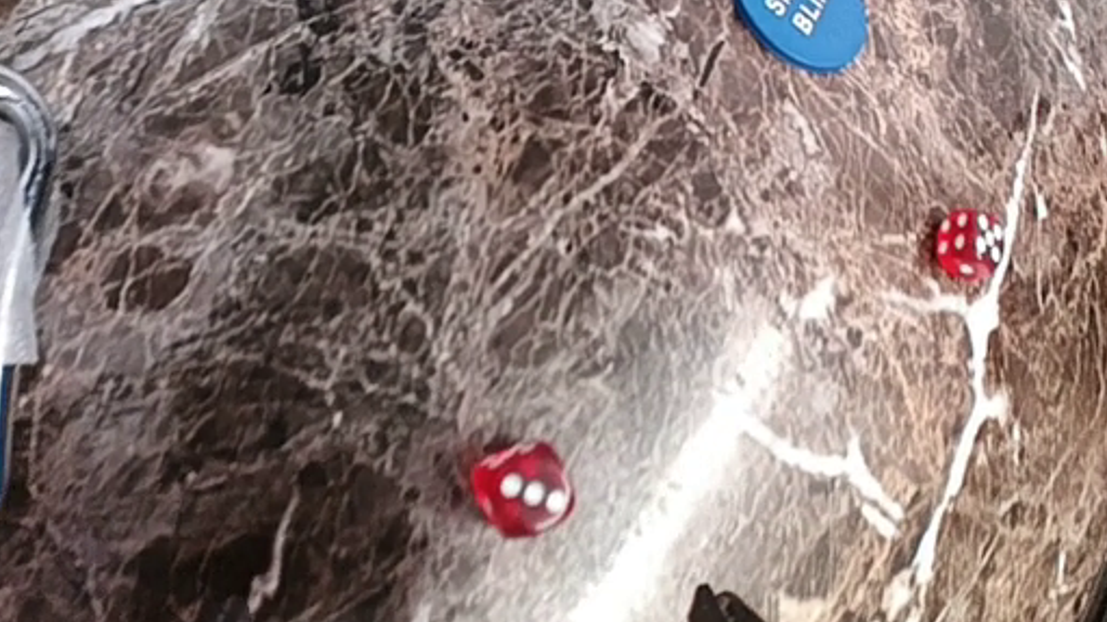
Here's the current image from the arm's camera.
> Would you say the red die near 521,486 is wider than 3.7 centimeters?
A: No B: Yes
A
> Need depth of the blue button near 800,3 from the camera.
A: 19.0 centimeters B: 4.2 centimeters C: 9.0 centimeters
A
> Let me know the depth of the red die near 521,486.
A: 9.2 centimeters B: 20.1 centimeters C: 13.6 centimeters D: 6.3 centimeters
C
